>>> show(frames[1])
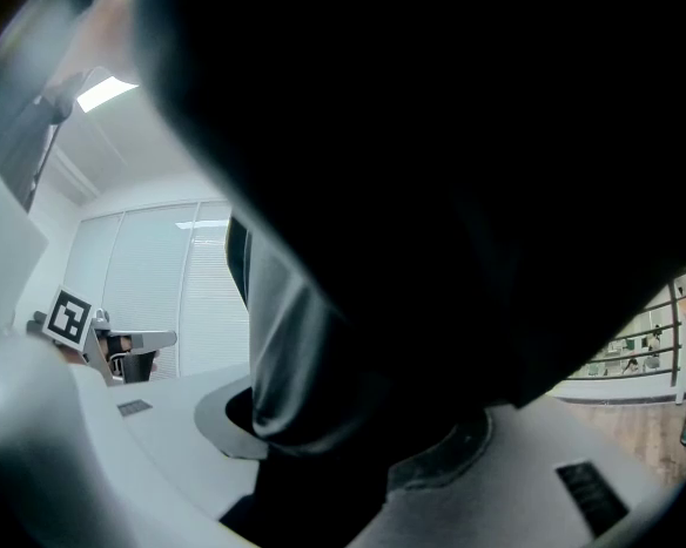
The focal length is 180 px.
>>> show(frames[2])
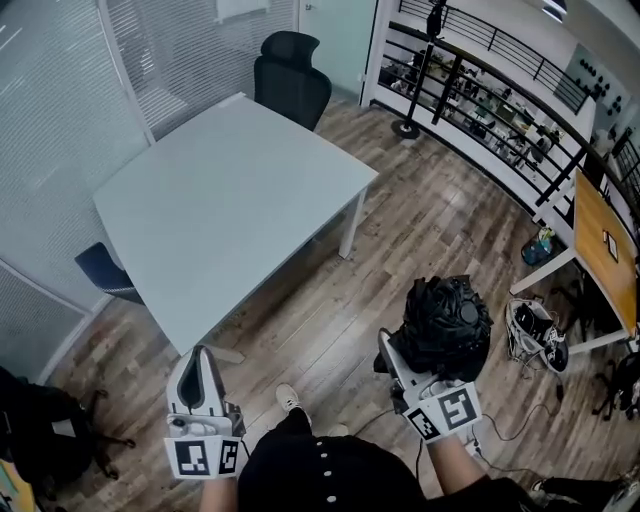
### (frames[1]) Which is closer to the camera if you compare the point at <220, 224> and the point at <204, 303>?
point at <204, 303>

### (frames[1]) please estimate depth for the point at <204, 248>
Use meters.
1.32

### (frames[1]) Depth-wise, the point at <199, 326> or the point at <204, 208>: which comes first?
point at <199, 326>

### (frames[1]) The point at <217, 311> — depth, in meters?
1.23

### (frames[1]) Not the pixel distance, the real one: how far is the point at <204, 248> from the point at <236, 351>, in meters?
0.92

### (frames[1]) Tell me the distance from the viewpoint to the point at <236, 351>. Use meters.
1.19

